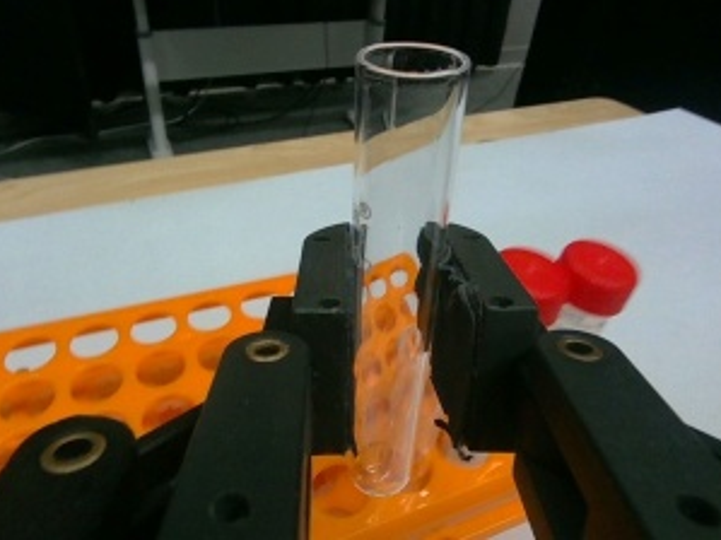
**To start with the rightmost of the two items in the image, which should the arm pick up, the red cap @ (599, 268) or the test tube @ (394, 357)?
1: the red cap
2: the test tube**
1: the red cap

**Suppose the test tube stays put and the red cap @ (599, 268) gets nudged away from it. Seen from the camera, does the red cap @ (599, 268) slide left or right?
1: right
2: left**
1: right

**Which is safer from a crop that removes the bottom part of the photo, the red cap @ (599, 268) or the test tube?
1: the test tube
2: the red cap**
2: the red cap

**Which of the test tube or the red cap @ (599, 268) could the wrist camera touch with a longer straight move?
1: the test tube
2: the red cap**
2: the red cap

